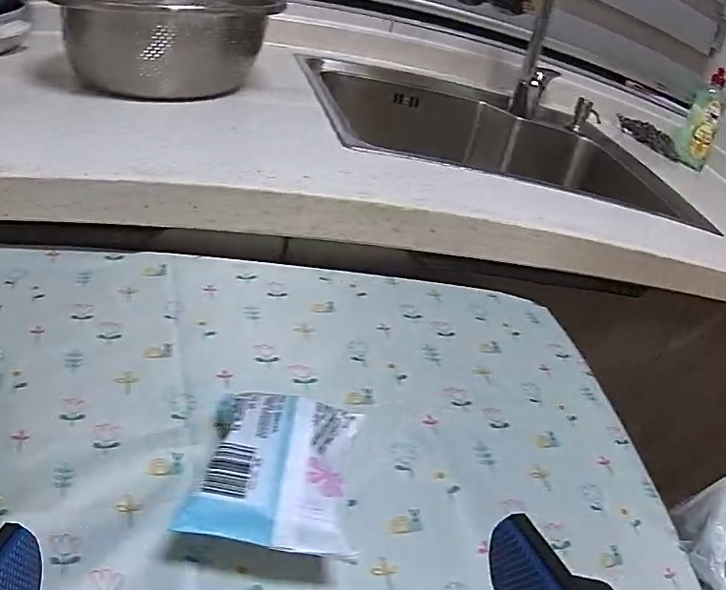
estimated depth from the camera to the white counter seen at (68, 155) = 17.1 inches
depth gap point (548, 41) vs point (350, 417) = 28.7 inches
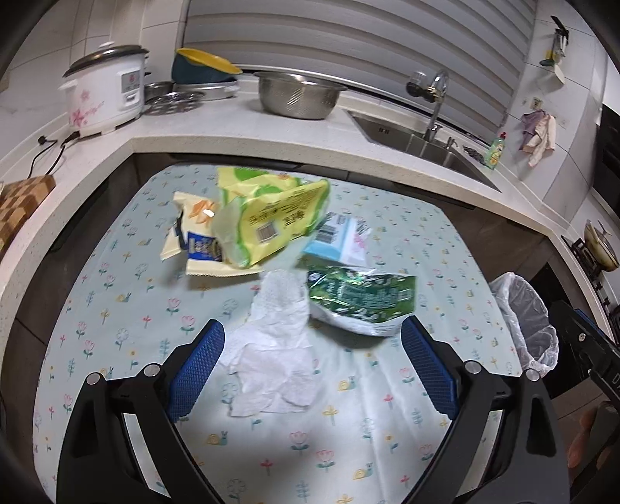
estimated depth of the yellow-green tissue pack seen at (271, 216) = 11.6 inches
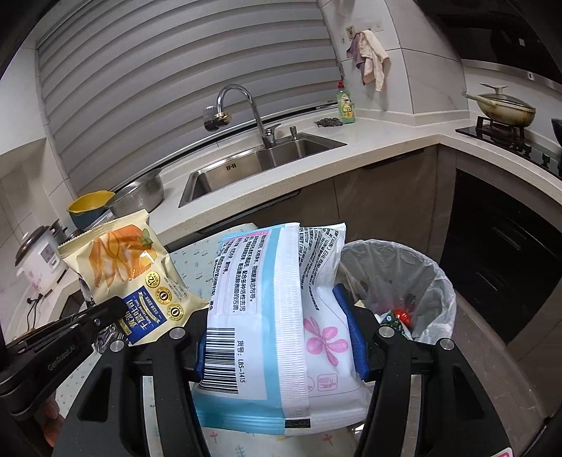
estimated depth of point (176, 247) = 21.7 inches
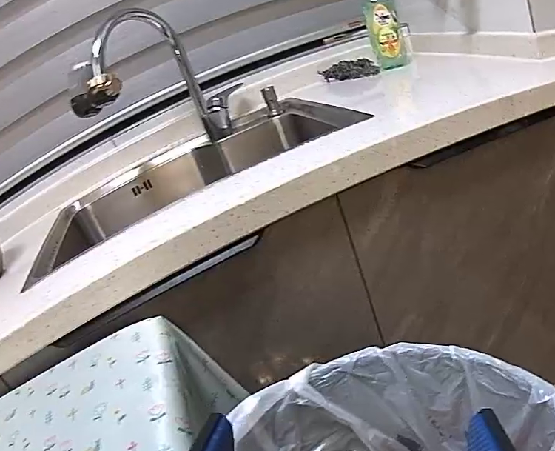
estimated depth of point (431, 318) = 27.4 inches
